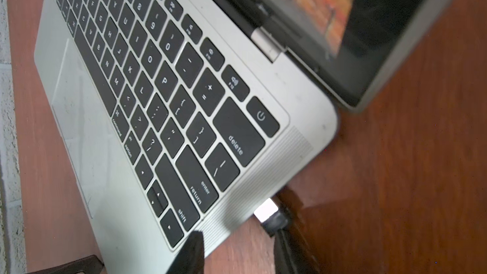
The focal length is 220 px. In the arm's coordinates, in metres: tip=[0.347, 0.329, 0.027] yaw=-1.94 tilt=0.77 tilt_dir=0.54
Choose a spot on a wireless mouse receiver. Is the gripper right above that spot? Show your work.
Wireless mouse receiver: pixel (270, 212)
Spot straight below the gripper: (260, 233)
Error right in the picture: about 0.008 m
Error up in the picture: about 0.014 m
Picture right, in the arm's axes = (cos(yaw), sin(yaw)) = (cos(-1.94), sin(-1.94)) = (-0.361, -0.933)
Picture up, in the arm's axes = (-sin(yaw), cos(yaw)) = (0.933, -0.361)
Move = error right * picture right + error up * picture up = 0.008 * (-0.361, -0.933) + 0.014 * (0.933, -0.361) = (0.010, -0.013) m
New position = tip + move = (0.347, 0.329) + (0.010, -0.013) = (0.357, 0.316) m
Distance to move = sqrt(0.010^2 + (-0.013)^2) = 0.016 m
Lined up (within 0.02 m)? 0.016 < 0.02, so yes
